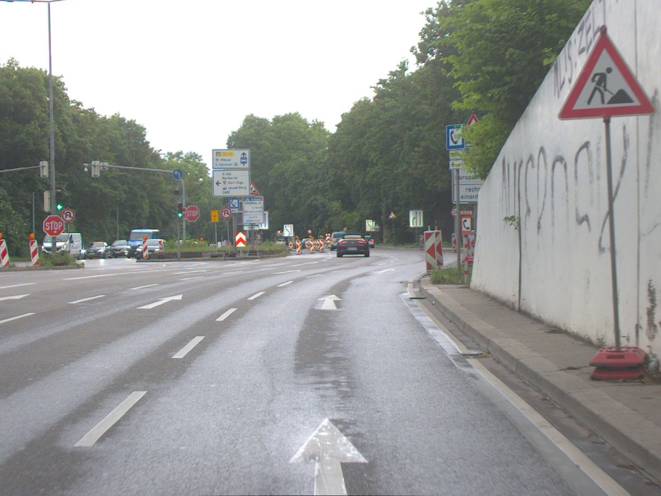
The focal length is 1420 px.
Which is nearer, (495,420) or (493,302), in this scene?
(495,420)

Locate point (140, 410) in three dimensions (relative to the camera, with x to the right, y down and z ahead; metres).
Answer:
(-1.52, 1.30, 11.35)

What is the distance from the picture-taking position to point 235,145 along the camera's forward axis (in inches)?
3099

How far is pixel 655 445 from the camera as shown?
28.7 feet

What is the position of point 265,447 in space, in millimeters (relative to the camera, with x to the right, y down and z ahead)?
(-441, 1325, 9497)

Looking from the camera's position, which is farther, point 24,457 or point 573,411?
point 573,411

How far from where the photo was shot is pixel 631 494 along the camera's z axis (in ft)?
26.1

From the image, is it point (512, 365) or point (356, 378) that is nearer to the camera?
point (356, 378)

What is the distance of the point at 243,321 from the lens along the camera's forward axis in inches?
830

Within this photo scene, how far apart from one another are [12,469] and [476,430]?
11.4ft

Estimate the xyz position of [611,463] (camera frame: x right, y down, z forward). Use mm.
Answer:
(1742, 1327, 8822)

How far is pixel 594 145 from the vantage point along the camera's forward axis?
15666 mm

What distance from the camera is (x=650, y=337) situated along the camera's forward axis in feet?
42.1

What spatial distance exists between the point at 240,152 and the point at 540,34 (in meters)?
59.6

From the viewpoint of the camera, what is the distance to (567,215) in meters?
17.6

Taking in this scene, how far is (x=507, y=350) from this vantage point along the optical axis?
15825mm

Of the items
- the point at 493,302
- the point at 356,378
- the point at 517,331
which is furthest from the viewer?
the point at 493,302

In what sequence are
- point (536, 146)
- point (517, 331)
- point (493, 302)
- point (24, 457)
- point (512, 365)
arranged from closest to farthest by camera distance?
point (24, 457) < point (512, 365) < point (517, 331) < point (536, 146) < point (493, 302)

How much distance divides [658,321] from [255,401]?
12.1ft

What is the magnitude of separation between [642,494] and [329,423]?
334cm

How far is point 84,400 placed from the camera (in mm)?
11805

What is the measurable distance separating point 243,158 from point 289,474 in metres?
70.7

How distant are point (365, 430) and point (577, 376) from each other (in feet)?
9.95
